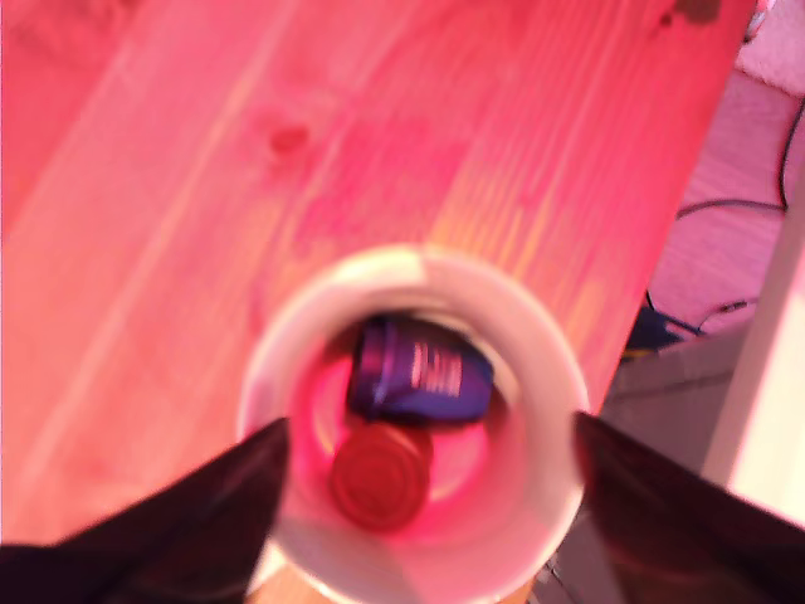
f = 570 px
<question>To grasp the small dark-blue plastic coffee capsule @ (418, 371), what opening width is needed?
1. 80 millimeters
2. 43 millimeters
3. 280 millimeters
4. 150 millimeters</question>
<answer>2</answer>
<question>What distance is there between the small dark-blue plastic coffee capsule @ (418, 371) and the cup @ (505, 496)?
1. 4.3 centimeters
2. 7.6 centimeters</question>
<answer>1</answer>
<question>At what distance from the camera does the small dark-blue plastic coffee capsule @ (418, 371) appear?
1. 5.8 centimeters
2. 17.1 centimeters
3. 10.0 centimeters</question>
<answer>2</answer>
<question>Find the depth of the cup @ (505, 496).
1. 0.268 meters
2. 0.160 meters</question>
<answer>2</answer>
